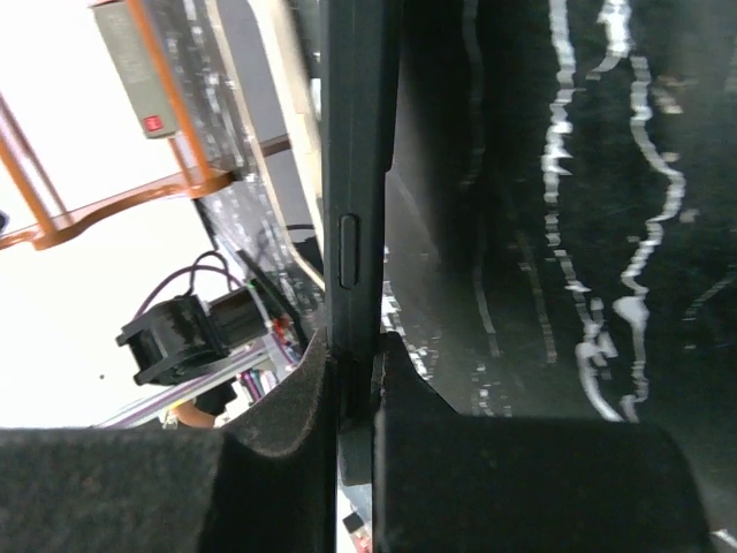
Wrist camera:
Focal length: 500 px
What is the distance between the camera and pixel column 378, row 206? (Unit: inches) Leave out the unit. Answer: 3.8
quick q: pixel column 627, row 474 farther from cam than pixel column 118, row 55? Answer yes or no. Answer: no
Compute the depth of pixel column 344, row 347 in camera coordinates. (Unit: inches) Leave out the unit. Answer: 4.6
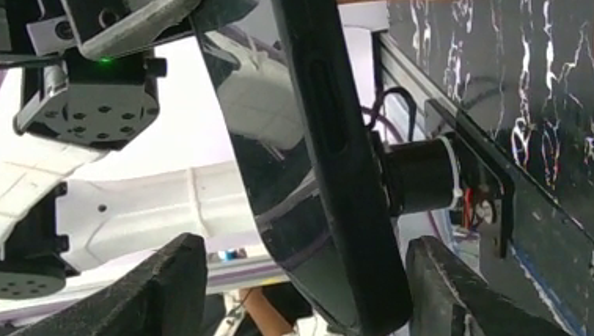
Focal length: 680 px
What is the distance between the camera and pixel column 291, row 201? (Unit: inches) Leave out the unit. Answer: 5.6
quick q: pixel column 436, row 79 farther from cam than pixel column 579, row 230? Answer yes or no. Answer: yes
Compute the depth of pixel column 98, row 230 in camera coordinates. (Unit: inches) Leave out the unit. Answer: 21.2
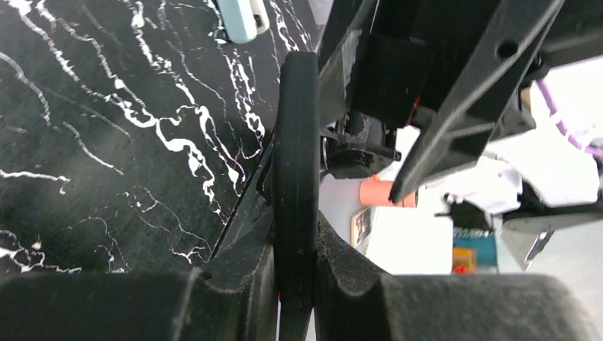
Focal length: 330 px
What is the distance between the camera and pixel column 53, row 249? (Unit: inches) Leave out the unit. Answer: 8.0
quick q: pixel column 254, row 85 farther from cam than pixel column 46, row 194? Answer yes or no. Answer: yes
Compute the depth of pixel column 506, row 217 in camera coordinates. (Unit: inches) Leave out the unit. Answer: 17.8
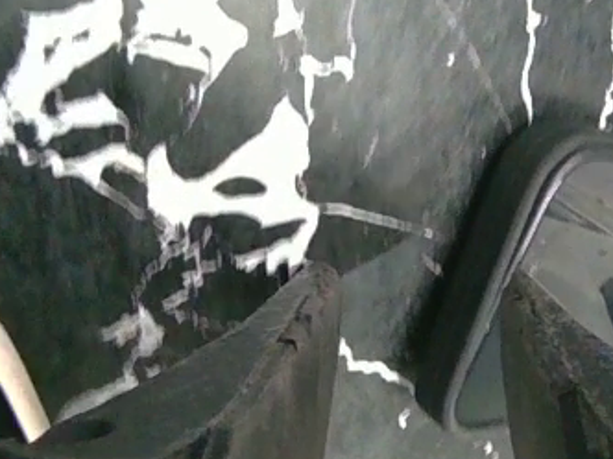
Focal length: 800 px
What is the distance between the camera and pixel column 185, row 163? (Unit: inches) Leave out the unit. Answer: 4.8
quick q: pixel column 263, row 236 farther from cam than pixel column 253, row 329? Answer yes or no. Answer: yes
Compute the depth of pixel column 497, row 281 in camera coordinates. (Unit: inches) Leave out the unit. Answer: 6.6
